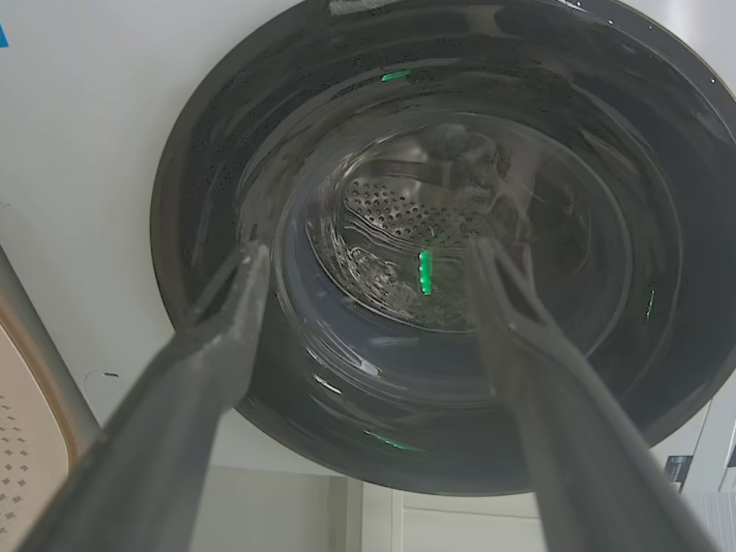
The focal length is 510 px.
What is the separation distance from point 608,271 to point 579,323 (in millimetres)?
59

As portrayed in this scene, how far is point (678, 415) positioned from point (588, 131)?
0.919 ft

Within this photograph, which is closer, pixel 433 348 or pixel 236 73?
pixel 236 73

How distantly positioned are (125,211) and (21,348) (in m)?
0.144

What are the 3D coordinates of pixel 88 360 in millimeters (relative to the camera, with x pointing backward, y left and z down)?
(-607, 327, 99)

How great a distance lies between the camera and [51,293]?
1.836 feet

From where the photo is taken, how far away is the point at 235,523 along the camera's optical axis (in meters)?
1.057

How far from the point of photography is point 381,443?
54.4cm

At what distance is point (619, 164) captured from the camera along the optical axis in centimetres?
36.5

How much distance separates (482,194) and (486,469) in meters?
0.279

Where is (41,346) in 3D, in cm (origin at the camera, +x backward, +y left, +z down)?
(-59.9, 37.9, 8.1)

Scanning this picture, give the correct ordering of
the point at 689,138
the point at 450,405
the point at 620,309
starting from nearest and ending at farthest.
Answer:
the point at 689,138, the point at 620,309, the point at 450,405

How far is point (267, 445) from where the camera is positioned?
24.58 inches

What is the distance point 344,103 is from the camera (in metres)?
0.363

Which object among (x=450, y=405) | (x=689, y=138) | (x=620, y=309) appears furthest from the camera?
(x=450, y=405)

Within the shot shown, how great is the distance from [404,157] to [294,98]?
0.370 feet

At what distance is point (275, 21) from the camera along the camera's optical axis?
336mm

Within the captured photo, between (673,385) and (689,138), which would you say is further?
(673,385)

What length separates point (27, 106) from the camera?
43.8cm

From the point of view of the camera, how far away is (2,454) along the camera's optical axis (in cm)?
47.7

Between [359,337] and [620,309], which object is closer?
[620,309]

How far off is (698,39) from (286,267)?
0.371 meters

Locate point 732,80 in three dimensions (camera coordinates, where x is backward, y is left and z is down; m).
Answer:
(-0.334, -0.257, -0.137)
